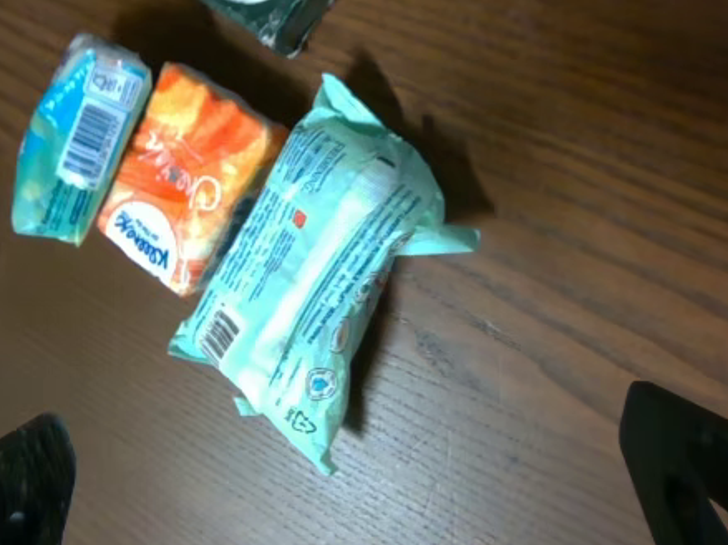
Which direction, as seen by the camera, would carry the packet @ [90, 108] away from the mint wipes pack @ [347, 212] rather than toward it: left or right? Answer in JSON.
=> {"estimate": "left"}
Which way would a fan aimed from the mint wipes pack at the packet @ [90, 108] push the air, right or left as seen by the camera? Answer in JSON.
=> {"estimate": "left"}
